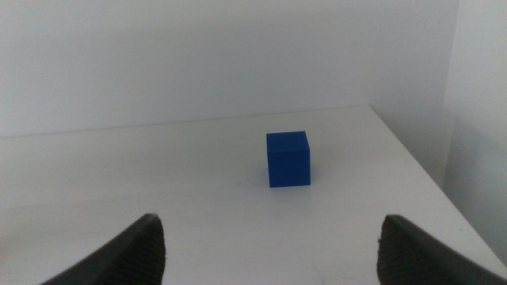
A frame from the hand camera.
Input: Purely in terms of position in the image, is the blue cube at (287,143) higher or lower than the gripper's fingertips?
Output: Higher.
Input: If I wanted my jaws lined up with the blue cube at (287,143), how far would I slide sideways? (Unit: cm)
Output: 3.5 centimeters to the right.
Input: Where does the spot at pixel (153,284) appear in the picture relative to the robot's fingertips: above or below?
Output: Below.
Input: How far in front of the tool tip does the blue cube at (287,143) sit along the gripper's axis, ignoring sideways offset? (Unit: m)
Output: 0.316 meters.
